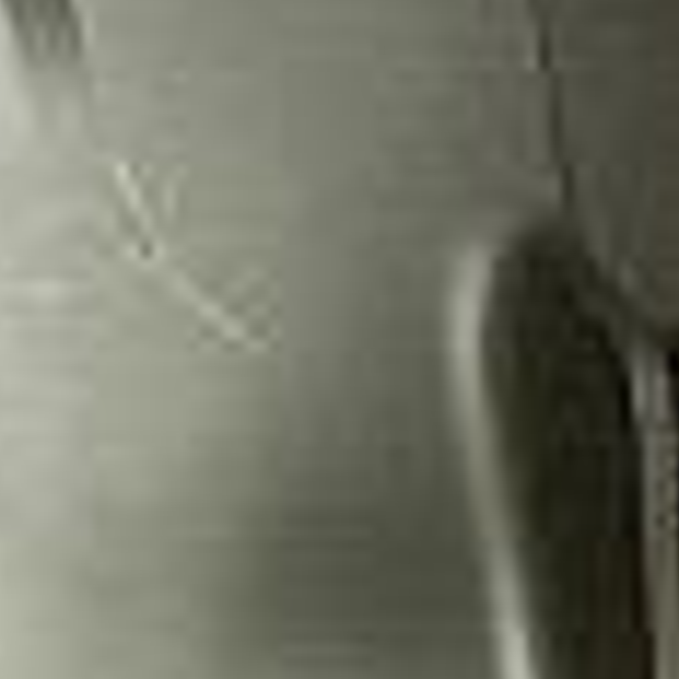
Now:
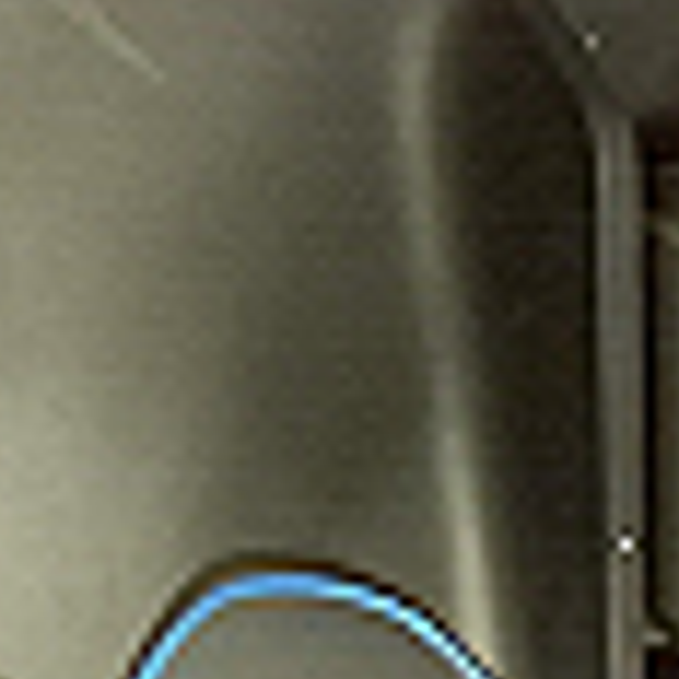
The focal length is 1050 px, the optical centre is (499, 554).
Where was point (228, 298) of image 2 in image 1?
[307, 525]
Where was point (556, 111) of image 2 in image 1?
[595, 352]
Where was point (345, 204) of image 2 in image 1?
[409, 436]
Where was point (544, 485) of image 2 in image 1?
[598, 678]
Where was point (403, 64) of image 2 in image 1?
[457, 312]
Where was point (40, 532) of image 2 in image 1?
out of view
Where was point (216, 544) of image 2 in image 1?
out of view
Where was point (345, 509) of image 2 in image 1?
out of view
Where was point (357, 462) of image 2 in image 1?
[424, 663]
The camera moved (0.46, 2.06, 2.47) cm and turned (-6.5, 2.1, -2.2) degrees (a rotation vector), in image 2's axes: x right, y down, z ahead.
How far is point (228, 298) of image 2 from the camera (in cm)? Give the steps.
Match in image 1: (307, 525)
Lens distortion: small
Corrected for the turn = (307, 525) rotated by (6.5, -2.1, 2.2) degrees = (268, 396)
Parallax in y = 396 − 298 = 98 px
Pixels from centre = 396 − 554 = -158 px
Depth = (focal length × move down − pixels from centre × move ahead) ÷ parallax = (1050 × 2.06 − (-158) × 2.47) ÷ 98 = (2163 − (-390.26)) ÷ 98 = 2553.26 ÷ 98 = 26.1 cm
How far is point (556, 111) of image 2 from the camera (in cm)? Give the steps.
Match in image 1: (595, 352)
Lens distortion: small
Corrected for the turn = (595, 352) rotated by (6.5, -2.1, 2.2) degrees = (569, 229)
Parallax in y = 229 − 111 = 118 px
Pixels from centre = 229 − 554 = -325 px
Depth = (focal length × move down − pixels from centre × move ahead) ÷ parallax = (1050 × 2.06 − (-325) × 2.47) ÷ 118 = (2163 − (-802.75)) ÷ 118 = 2965.75 ÷ 118 = 25.1 cm
